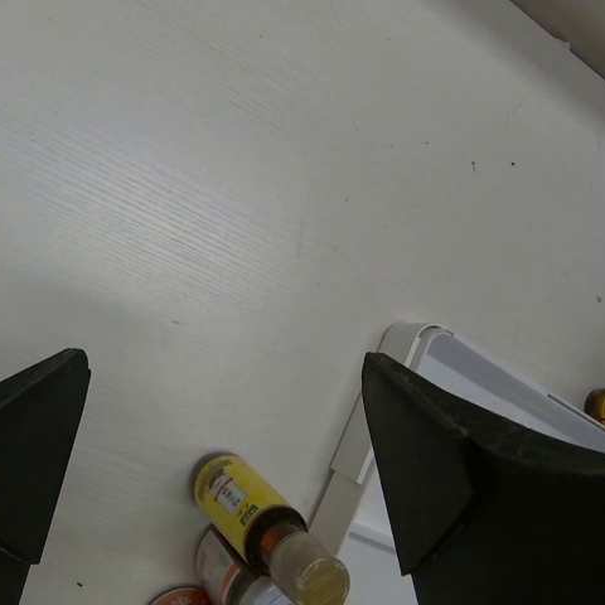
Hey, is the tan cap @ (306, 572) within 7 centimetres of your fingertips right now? No
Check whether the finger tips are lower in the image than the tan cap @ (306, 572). No
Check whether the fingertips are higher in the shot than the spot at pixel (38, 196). No
